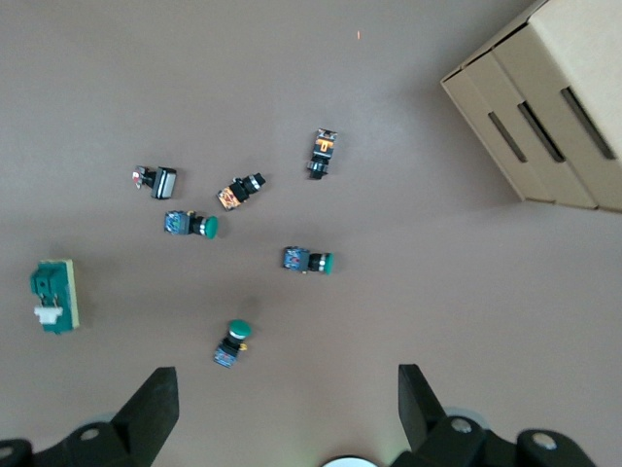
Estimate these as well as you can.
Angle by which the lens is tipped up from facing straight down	10°
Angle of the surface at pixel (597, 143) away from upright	0°
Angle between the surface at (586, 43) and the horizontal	1°
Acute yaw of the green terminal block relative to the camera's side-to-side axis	90°
